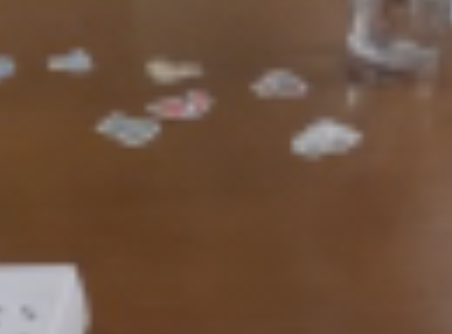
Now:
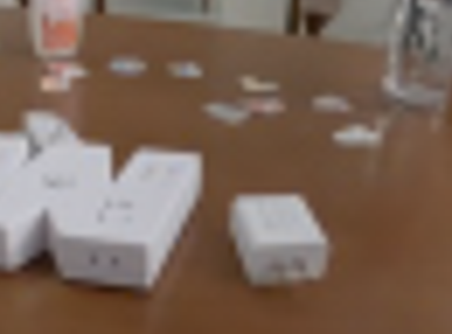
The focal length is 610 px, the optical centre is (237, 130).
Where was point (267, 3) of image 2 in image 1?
out of view
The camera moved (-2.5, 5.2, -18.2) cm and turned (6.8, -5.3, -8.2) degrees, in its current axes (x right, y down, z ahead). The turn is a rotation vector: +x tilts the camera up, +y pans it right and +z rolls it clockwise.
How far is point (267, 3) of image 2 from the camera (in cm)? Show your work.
Same point in image 1: out of view, so can't triangulate
Estimated depth ≈ 181.6 cm
